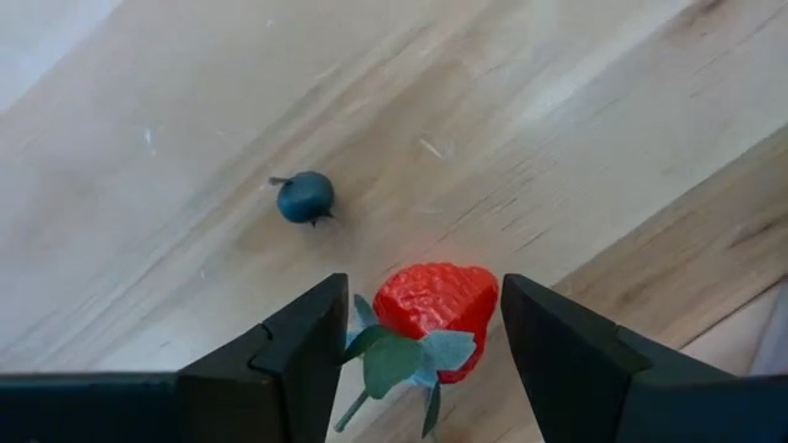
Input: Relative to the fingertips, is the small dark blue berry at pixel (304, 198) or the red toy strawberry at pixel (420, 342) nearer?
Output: the red toy strawberry
